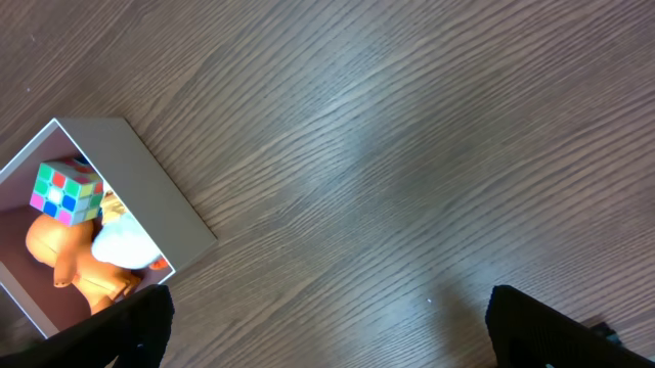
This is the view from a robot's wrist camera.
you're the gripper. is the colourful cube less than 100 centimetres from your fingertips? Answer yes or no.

yes

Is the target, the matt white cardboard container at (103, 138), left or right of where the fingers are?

left

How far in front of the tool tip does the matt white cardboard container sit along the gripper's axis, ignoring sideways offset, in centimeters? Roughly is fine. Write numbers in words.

twenty-seven centimetres

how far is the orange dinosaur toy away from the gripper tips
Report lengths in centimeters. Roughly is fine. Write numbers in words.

forty-three centimetres

